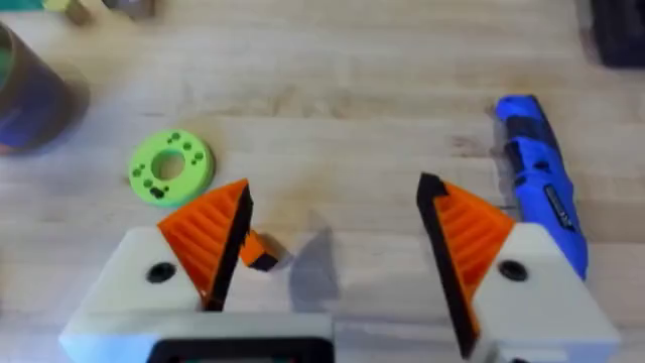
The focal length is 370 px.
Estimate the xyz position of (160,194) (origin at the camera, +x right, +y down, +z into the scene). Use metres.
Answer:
(-0.179, 0.019, 0.396)

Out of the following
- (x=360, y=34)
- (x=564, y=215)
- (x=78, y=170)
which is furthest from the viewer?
(x=360, y=34)

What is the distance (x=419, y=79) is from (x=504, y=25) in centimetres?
14.1

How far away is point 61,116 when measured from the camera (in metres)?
0.44

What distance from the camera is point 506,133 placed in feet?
1.40

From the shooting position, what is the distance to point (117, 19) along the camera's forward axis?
496 millimetres

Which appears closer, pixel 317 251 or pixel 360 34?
pixel 317 251

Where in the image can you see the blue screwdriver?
(539, 182)

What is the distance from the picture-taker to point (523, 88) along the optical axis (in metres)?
0.45

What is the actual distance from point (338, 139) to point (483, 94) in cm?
18.7

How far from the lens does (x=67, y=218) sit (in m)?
0.41

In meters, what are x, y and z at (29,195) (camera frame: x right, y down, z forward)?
(-0.337, 0.021, 0.417)

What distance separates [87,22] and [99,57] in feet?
0.21

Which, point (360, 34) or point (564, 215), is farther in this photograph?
point (360, 34)

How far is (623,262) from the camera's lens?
0.39 meters

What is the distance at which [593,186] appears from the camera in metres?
0.41

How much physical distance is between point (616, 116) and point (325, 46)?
361 millimetres

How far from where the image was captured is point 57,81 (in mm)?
433
